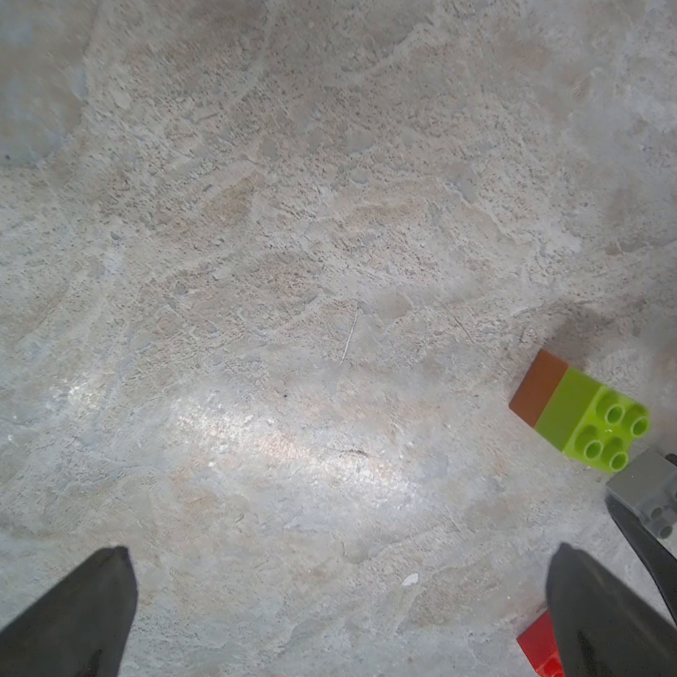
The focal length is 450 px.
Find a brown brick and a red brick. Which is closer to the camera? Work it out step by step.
Brown brick: at (539, 385), depth ≈ 20.4 cm
Red brick: at (542, 654), depth ≈ 25.8 cm
Depths: 20.4 < 25.8
Closer: brown brick
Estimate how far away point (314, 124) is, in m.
0.159
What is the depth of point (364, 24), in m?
0.153
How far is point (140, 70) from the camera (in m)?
0.142
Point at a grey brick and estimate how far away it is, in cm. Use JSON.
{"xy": [650, 493], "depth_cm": 23.0}
